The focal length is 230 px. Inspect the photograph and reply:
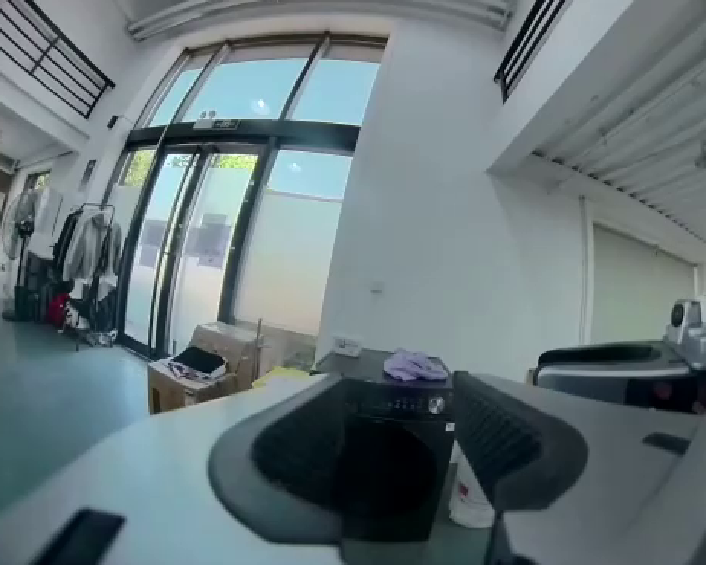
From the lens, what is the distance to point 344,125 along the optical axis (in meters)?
2.056

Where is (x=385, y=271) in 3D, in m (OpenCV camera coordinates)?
(0.239, -0.084, 1.673)

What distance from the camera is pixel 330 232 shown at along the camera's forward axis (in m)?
2.062

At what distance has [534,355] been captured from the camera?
1.498 m

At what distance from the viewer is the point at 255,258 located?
211.8 cm

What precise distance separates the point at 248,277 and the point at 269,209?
0.669 meters

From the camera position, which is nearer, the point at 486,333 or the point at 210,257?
the point at 486,333

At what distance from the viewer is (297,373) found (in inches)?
60.06

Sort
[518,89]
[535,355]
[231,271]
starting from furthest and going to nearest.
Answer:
[231,271] > [535,355] > [518,89]

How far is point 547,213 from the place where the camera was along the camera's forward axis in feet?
5.136

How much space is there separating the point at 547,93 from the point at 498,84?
4.875ft

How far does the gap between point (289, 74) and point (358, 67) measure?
0.885 meters

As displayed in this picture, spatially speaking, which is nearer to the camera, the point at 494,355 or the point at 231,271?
the point at 494,355

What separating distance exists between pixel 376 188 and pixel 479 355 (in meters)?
1.533

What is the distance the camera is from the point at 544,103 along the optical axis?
80.7 centimetres

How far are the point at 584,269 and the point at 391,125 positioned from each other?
89.28 inches

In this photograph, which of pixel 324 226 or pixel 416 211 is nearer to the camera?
pixel 416 211

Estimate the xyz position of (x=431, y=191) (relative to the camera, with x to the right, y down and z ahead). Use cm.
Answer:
(61.6, -73.2, 167.1)

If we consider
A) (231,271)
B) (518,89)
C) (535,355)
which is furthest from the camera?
(231,271)

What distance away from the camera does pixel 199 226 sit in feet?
7.302

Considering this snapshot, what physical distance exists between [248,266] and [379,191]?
4.508 feet

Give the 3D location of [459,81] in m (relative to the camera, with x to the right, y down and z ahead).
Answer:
(1.021, -2.106, 1.704)

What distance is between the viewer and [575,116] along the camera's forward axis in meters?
0.912
